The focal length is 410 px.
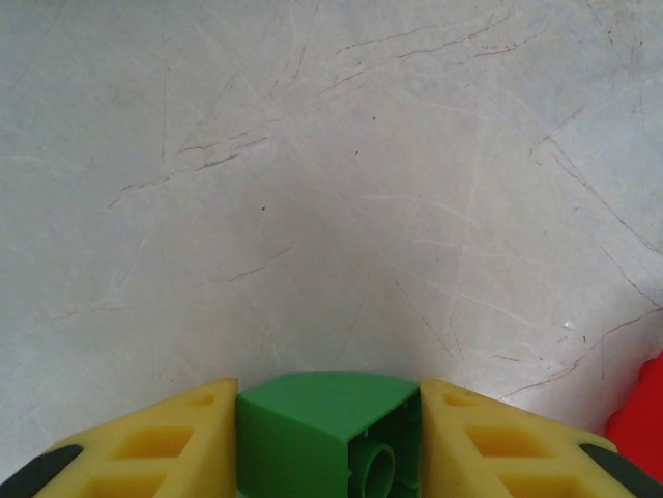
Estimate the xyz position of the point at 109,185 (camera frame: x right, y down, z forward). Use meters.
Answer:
(-0.051, -0.015, 0.095)

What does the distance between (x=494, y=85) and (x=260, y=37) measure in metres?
0.058

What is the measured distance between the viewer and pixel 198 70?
0.094 m

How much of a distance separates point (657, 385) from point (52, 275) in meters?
0.146

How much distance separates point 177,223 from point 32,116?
0.041 metres

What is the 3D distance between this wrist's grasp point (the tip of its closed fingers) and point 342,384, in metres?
0.006

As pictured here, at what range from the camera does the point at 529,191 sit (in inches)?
3.98

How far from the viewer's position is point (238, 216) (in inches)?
3.81

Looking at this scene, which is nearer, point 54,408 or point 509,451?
point 509,451

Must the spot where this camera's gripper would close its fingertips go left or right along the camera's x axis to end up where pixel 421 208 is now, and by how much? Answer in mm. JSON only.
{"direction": "right", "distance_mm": 23}

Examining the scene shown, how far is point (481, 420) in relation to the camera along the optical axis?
71mm

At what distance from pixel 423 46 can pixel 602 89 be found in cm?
4.7

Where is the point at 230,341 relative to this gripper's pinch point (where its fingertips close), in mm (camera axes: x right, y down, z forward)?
(-24, -13, 6)

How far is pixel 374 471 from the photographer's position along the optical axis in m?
0.081

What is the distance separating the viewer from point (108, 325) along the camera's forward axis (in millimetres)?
96

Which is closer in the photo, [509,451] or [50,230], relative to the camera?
[509,451]

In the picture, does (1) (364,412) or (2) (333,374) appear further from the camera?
(2) (333,374)

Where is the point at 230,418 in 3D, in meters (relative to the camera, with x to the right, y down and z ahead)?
(-0.018, 0.032, 0.077)

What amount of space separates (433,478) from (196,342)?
60mm

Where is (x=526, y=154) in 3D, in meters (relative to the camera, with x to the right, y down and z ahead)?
(0.050, -0.024, 0.101)

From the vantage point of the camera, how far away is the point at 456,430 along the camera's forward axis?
6.7 centimetres

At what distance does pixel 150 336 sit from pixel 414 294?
65 mm

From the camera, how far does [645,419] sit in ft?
0.311

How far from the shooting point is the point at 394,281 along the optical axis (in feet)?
0.329
